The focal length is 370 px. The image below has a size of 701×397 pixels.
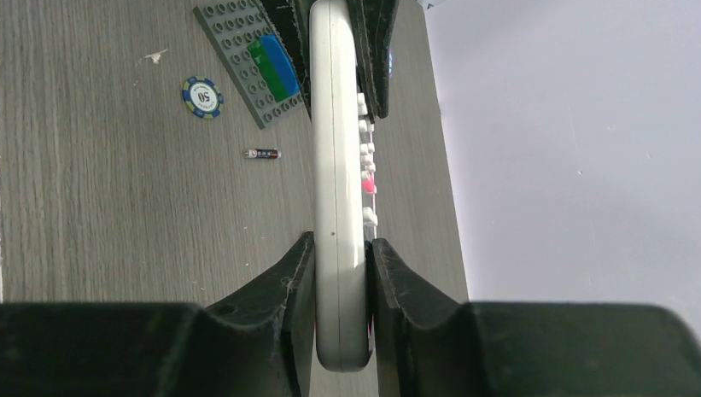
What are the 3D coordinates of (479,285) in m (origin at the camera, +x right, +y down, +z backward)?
(0.271, 0.183, -0.772)

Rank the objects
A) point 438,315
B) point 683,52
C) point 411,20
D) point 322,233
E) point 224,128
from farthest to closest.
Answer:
point 411,20 > point 683,52 > point 224,128 > point 322,233 > point 438,315

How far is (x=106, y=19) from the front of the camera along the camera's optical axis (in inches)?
11.20

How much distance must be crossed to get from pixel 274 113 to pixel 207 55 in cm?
8.5

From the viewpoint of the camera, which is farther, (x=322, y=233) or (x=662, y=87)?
(x=662, y=87)

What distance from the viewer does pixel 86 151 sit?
25.9cm

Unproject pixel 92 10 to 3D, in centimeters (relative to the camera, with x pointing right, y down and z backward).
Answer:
(-19.5, -14.2, -27.7)

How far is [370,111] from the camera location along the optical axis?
0.482 ft

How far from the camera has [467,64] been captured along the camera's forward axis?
2.617ft

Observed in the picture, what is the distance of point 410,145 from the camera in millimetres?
659

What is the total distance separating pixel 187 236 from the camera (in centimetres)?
30.6

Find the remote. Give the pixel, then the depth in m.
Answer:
(333, 166), 0.121 m

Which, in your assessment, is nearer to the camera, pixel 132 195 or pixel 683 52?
pixel 132 195

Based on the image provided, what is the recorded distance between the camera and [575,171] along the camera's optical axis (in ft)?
2.204

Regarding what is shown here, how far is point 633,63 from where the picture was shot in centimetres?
62.1

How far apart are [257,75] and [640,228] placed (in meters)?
0.654

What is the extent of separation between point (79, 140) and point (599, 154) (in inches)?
29.37
